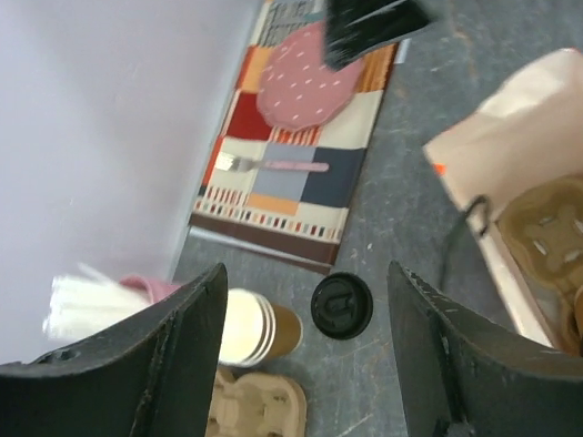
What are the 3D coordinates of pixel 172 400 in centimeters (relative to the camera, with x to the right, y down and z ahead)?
(-2.5, 3.8, 9.2)

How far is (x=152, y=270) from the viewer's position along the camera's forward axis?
2.583ft

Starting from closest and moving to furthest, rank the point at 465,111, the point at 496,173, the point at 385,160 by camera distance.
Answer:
the point at 496,173, the point at 465,111, the point at 385,160

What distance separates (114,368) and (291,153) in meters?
0.650

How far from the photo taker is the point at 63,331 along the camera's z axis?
566 mm

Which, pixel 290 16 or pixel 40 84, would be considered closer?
pixel 40 84

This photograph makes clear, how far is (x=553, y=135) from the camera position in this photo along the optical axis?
33.8 cm

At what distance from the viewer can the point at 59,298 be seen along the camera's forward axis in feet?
1.880

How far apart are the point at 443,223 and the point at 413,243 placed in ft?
0.149

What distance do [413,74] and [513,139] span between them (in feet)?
1.100

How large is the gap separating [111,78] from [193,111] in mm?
164

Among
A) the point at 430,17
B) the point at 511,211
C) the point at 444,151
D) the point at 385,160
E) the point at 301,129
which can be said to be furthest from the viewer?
the point at 301,129

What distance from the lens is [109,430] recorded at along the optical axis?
0.064 metres

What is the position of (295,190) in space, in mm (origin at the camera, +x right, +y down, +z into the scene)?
(8, -44, 680)

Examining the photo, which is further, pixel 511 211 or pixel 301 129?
pixel 301 129

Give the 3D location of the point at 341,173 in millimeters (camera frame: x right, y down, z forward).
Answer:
(74, -66, 641)

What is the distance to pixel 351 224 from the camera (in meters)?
0.613

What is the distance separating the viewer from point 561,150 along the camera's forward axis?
368mm

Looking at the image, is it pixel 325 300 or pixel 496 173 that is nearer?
pixel 496 173

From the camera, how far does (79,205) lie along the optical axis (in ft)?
2.187

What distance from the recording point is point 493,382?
63 millimetres

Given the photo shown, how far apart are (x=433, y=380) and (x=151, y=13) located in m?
0.763

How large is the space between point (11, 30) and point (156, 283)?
373 millimetres
